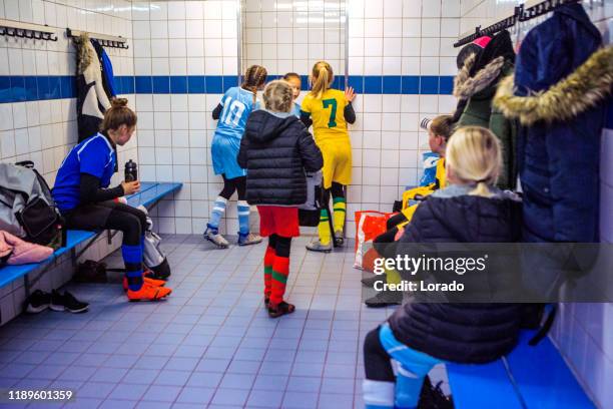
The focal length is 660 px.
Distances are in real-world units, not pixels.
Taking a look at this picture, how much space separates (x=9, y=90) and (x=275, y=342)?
2.41 meters

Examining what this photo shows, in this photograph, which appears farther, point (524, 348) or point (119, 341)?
point (119, 341)

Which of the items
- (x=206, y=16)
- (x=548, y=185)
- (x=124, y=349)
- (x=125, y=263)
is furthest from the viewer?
(x=206, y=16)

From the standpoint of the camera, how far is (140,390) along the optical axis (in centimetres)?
346

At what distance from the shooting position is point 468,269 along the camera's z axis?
95.7 inches

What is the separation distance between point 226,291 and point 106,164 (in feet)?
4.20

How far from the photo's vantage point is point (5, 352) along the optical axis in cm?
393

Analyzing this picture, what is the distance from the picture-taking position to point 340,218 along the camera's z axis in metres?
6.14

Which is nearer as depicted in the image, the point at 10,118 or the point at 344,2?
the point at 10,118

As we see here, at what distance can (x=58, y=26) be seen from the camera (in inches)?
195

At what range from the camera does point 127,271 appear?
4.75 metres

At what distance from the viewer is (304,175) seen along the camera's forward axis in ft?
14.1

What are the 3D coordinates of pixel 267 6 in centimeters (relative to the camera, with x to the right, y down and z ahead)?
(-40, -205, 683)

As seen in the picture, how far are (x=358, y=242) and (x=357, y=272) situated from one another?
0.27 m

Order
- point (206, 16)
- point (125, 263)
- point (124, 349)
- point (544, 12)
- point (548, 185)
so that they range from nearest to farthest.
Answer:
point (548, 185)
point (544, 12)
point (124, 349)
point (125, 263)
point (206, 16)

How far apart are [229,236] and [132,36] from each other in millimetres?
2140

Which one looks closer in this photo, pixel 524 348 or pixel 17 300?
pixel 524 348

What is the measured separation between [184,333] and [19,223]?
120 cm

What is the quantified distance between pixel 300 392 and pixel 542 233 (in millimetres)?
1646

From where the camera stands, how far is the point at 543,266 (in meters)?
2.37

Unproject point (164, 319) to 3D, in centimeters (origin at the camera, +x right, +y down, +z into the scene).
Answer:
(-96, 77, 446)

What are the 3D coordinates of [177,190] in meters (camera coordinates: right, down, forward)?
(-1.29, -0.14, 6.61)

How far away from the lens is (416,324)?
94.8 inches
